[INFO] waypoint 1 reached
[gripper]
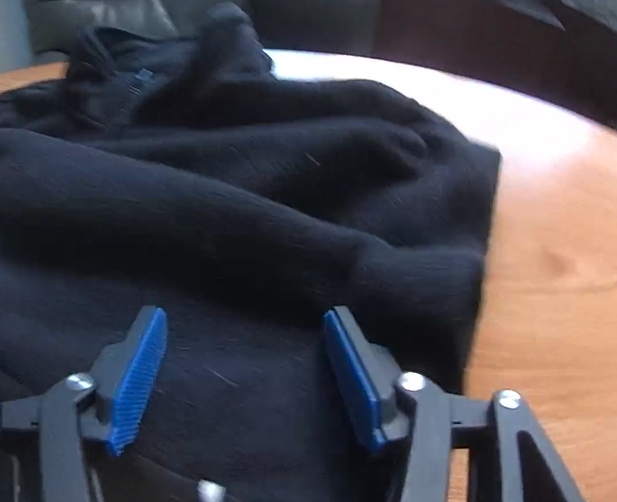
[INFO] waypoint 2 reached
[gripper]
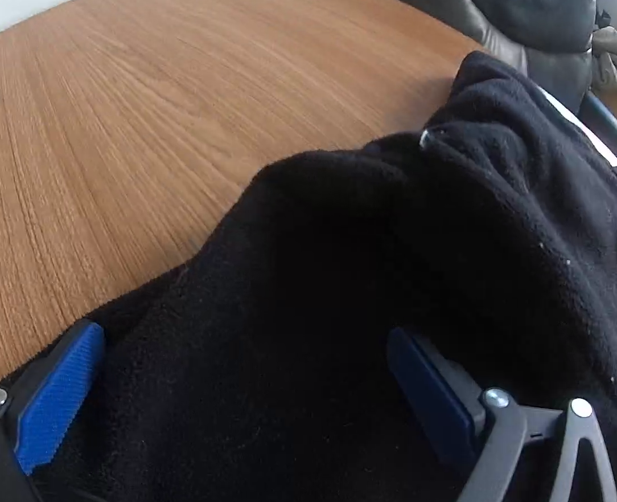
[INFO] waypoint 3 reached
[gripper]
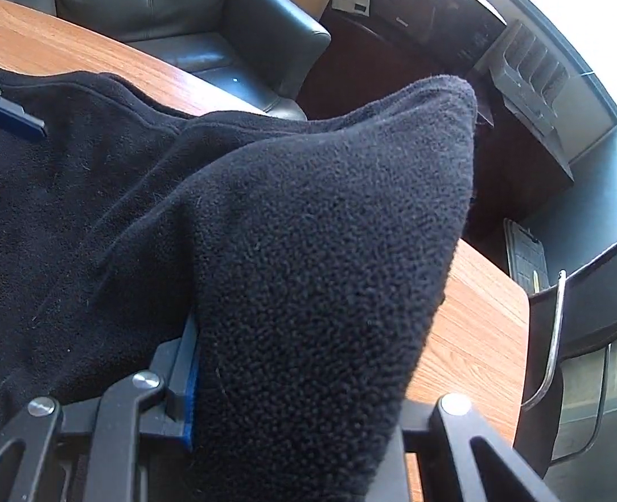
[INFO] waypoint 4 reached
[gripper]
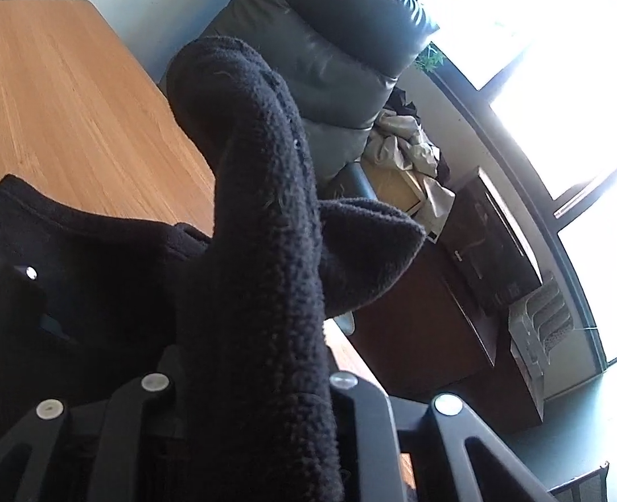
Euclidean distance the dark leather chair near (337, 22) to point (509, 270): 1193 mm
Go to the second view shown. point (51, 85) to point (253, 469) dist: 305 mm
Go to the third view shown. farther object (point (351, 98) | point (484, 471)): point (351, 98)
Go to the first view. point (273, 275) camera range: 133 mm
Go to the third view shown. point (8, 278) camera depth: 158 mm
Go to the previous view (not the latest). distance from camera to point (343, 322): 72 mm
